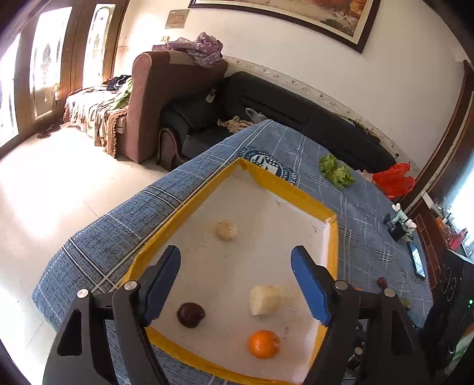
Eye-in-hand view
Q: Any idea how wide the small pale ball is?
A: 3.0 centimeters
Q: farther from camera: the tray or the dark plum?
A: the tray
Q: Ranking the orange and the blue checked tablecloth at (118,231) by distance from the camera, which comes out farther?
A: the blue checked tablecloth
